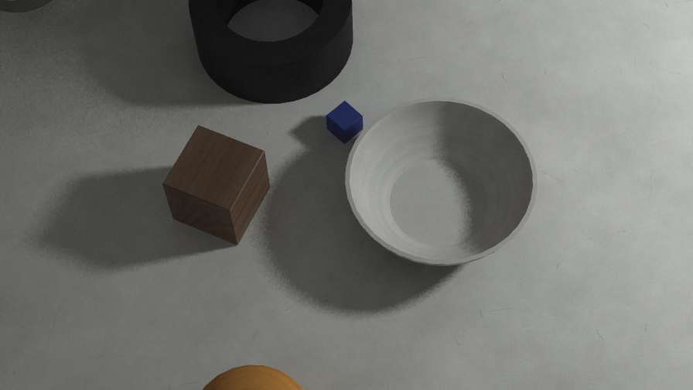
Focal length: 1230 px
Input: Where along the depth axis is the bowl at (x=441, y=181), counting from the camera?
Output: 844mm
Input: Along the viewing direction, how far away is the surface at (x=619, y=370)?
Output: 779mm
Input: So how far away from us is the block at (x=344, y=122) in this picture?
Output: 852mm
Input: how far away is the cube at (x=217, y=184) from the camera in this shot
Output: 794mm
